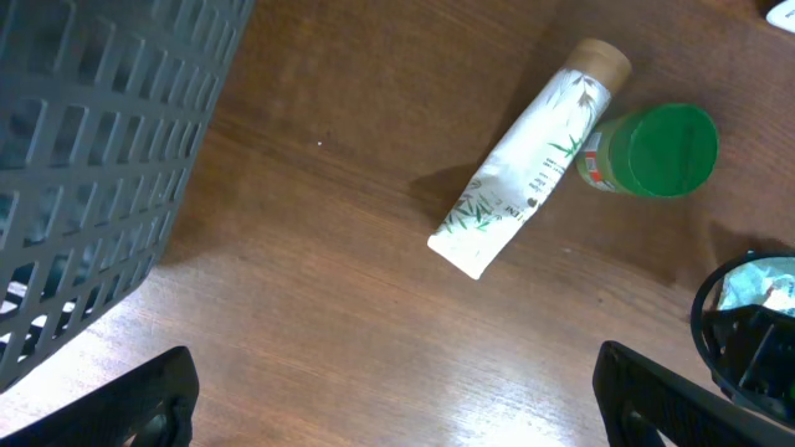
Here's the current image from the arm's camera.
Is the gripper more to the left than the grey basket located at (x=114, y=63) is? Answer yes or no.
No
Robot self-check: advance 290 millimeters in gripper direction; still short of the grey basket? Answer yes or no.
No
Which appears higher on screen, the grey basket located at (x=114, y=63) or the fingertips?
The grey basket located at (x=114, y=63) is higher in the camera image.
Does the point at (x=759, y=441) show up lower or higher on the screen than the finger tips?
In the photo, the point at (x=759, y=441) appears lower than the finger tips.
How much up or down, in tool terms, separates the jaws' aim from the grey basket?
The vertical component of the grey basket's offset from the gripper axis, in the wrist image, is 58 millimeters up.
